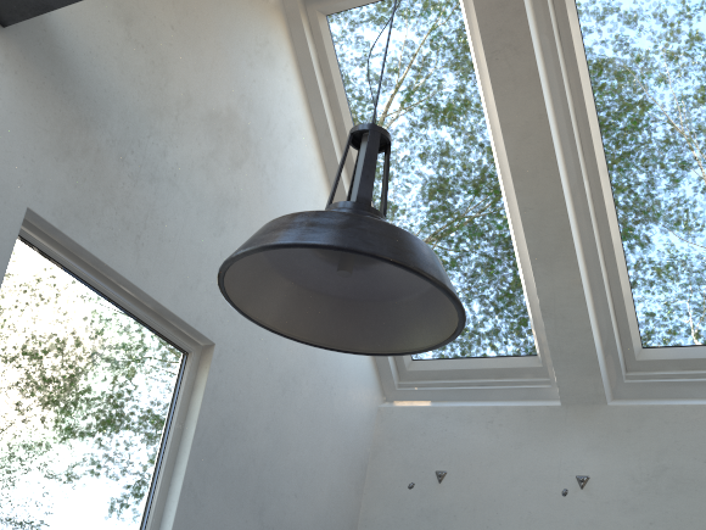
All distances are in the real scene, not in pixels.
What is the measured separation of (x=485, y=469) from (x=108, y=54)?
2.22 m

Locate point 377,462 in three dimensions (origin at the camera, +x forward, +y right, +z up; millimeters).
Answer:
(4648, 94, -854)

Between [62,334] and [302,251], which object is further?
[62,334]

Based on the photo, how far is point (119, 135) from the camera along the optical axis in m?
3.47

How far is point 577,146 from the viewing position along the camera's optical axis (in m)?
4.10

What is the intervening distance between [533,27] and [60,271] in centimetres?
191

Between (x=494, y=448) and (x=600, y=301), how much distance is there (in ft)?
2.39

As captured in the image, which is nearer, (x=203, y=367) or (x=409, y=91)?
(x=203, y=367)

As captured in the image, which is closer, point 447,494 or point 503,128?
point 503,128

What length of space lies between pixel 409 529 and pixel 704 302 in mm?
1440

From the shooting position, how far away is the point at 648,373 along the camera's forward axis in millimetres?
4304

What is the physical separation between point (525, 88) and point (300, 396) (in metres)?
1.45

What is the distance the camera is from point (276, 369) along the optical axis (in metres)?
4.13

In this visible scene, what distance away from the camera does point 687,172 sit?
159 inches

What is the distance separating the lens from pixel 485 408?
4.53 meters

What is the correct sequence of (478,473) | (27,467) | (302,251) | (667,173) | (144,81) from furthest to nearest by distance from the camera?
(478,473) > (667,173) > (144,81) > (27,467) > (302,251)

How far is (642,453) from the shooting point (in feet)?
13.6

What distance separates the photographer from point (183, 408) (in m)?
3.70

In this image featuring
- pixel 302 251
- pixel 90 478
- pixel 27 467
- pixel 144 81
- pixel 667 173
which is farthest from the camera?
pixel 667 173

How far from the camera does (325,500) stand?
4343 millimetres

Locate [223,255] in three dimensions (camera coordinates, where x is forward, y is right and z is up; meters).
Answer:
(3.91, -0.48, 0.04)

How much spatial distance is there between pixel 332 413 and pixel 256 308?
99.7 inches

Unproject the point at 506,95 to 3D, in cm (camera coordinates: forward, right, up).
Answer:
(406, 56, 62)
